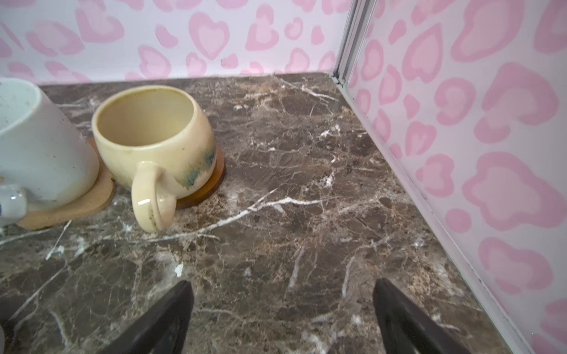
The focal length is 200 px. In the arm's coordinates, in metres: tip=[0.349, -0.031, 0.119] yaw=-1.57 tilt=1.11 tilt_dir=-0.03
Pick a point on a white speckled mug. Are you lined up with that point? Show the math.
White speckled mug: pixel (48, 157)
Going straight down, the gripper lands at: (272, 313)
Error right in the picture ≈ -0.208 m
Error up in the picture ≈ 0.106 m
Picture right, in the arm's axes = (cos(yaw), sin(yaw)) = (cos(-1.57), sin(-1.57)) = (0.001, -1.000)
Picture up, in the arm's axes = (-sin(yaw), cos(yaw)) = (1.000, 0.001)
Move = error right × picture right + error up × picture up = -0.208 × (0.001, -1.000) + 0.106 × (1.000, 0.001) = (0.106, 0.208) m
New position = tip + move = (0.349, -0.031) + (0.106, 0.208) = (0.455, 0.177) m
Length of the move = √(0.106² + 0.208²) = 0.233 m
Lined up (within 0.02 m)? 0.233 ≥ 0.02, so no
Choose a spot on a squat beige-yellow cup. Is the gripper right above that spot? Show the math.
Squat beige-yellow cup: pixel (152, 130)
Going straight down, the gripper lands at: (272, 313)
Error right in the picture ≈ -0.141 m
Error up in the picture ≈ 0.158 m
Picture right, in the arm's axes = (cos(yaw), sin(yaw)) = (cos(-1.57), sin(-1.57)) = (0.001, -1.000)
Picture up, in the arm's axes = (-sin(yaw), cos(yaw)) = (1.000, 0.001)
Move = error right × picture right + error up × picture up = -0.141 × (0.001, -1.000) + 0.158 × (1.000, 0.001) = (0.158, 0.141) m
New position = tip + move = (0.349, -0.031) + (0.158, 0.141) = (0.507, 0.110) m
Length of the move = √(0.158² + 0.141²) = 0.212 m
Lined up (within 0.02 m)? 0.212 ≥ 0.02, so no
